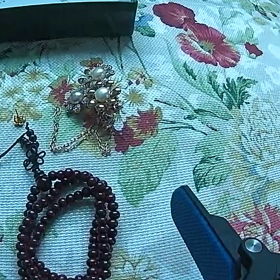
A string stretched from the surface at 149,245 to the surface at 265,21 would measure 29.3 cm.
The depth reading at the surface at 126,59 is 20.2 cm.
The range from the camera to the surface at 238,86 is 20.9 cm.
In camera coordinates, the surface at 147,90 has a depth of 19.0 cm.
